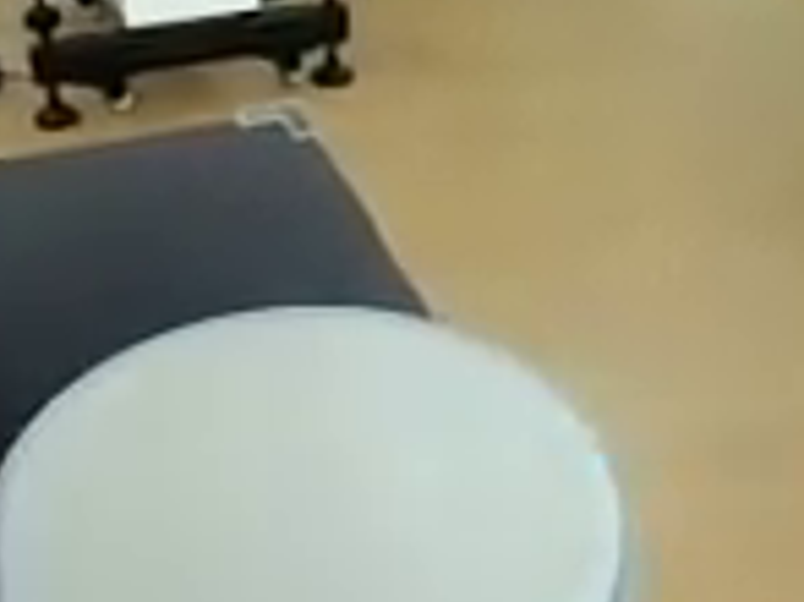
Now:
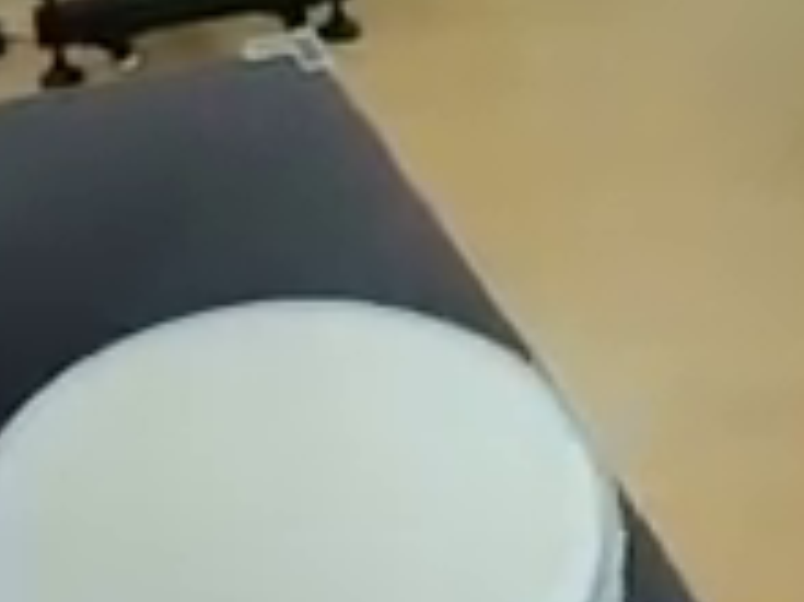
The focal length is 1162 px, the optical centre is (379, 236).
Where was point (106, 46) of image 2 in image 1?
[101, 86]
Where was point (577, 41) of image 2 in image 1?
[569, 90]
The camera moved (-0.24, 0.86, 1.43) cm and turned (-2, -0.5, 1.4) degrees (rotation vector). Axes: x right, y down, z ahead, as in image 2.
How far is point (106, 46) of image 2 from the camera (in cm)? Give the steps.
Match in image 1: (101, 86)
Lens distortion: small
Corrected for the turn = (101, 86) rotated by (2, 0.5, -1.4) degrees = (106, 52)
Shift in y = 52 - 46 = 6 px, too small to triangulate
Depth by eye: about 235.1 cm
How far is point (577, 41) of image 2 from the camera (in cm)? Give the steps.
Match in image 1: (569, 90)
Lens distortion: small
Corrected for the turn = (569, 90) rotated by (2, 0.5, -1.4) degrees = (576, 44)
Shift in y = 44 - 41 = 3 px, too small to triangulate
Depth by eye: about 241.9 cm
